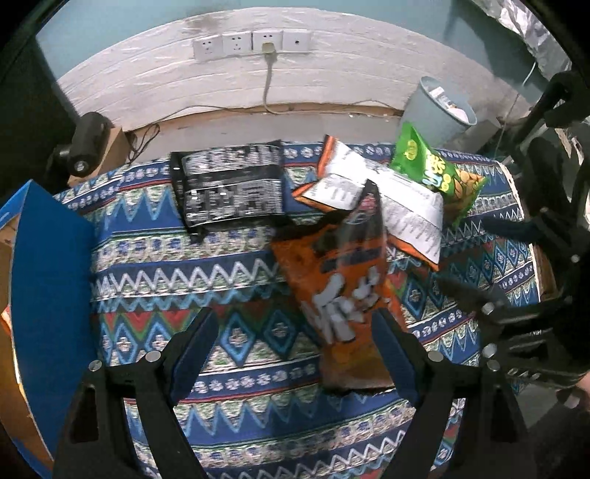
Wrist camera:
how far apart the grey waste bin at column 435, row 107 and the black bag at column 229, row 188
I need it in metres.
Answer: 0.669m
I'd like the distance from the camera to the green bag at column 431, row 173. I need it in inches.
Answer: 7.2in
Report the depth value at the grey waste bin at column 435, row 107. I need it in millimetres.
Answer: 474mm
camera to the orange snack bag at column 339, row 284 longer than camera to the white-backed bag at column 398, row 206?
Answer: no
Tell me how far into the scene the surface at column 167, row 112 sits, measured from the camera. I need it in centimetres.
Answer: 60.5cm
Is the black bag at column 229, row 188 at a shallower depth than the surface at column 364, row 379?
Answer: no
